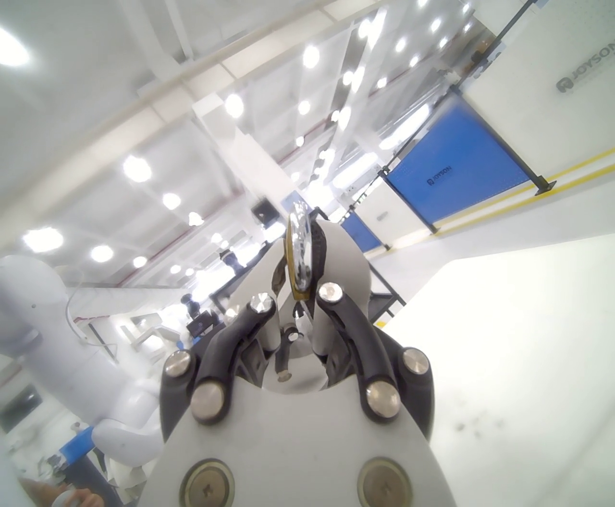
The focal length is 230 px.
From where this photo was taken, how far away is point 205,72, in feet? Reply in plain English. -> Approximately 8.0 ft.
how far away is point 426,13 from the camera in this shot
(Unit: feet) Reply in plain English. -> About 11.6 ft from the camera.
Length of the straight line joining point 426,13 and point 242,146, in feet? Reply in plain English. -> 12.6 ft or so.
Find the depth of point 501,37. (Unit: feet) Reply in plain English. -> It's 4.4 ft away.
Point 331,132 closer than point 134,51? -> No.
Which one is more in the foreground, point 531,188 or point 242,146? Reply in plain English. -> Point 531,188 is in front.
